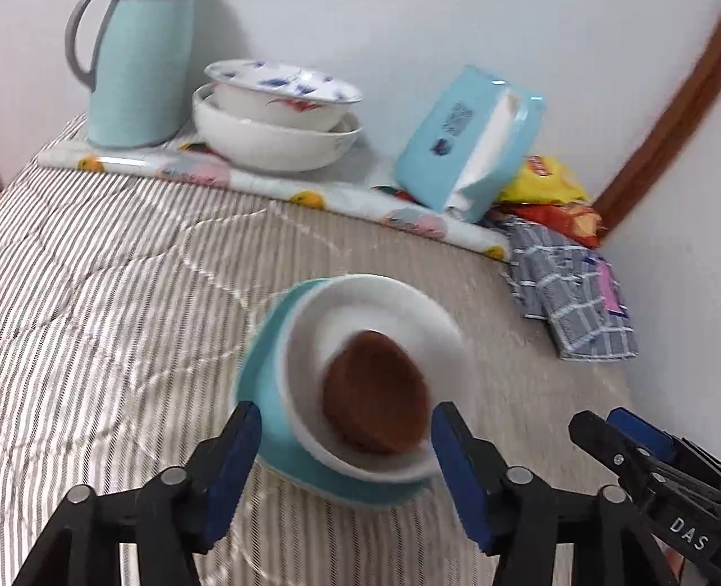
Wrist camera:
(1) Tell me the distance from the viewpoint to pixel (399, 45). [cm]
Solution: Pixel (399, 45) has a depth from the camera of 39.2 centimeters.
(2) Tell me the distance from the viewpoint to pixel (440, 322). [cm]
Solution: Pixel (440, 322) has a depth from the camera of 22.0 centimeters.
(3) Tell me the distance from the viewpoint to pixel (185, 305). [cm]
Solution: Pixel (185, 305) has a depth from the camera of 23.8 centimeters.
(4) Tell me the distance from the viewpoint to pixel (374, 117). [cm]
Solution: Pixel (374, 117) has a depth from the camera of 47.9 centimeters.
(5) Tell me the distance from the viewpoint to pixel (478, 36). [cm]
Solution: Pixel (478, 36) has a depth from the camera of 38.1 centimeters.
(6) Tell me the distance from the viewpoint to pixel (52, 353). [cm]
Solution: Pixel (52, 353) has a depth from the camera of 16.8 centimeters.
